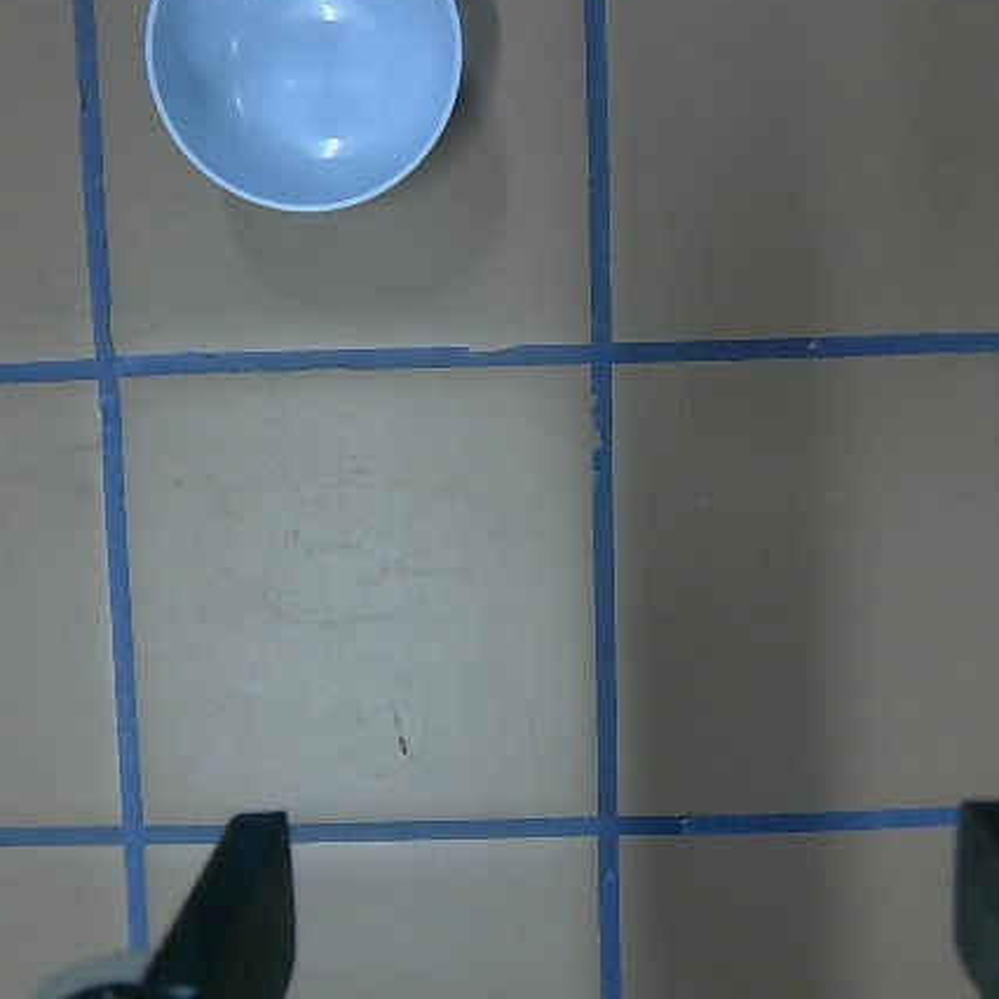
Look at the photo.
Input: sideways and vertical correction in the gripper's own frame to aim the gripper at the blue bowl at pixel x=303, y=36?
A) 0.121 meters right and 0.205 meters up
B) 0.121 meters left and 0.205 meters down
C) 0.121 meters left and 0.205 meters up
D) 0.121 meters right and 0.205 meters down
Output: C) 0.121 meters left and 0.205 meters up
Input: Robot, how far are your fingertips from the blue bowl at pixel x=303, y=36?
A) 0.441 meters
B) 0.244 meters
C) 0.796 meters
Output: A) 0.441 meters
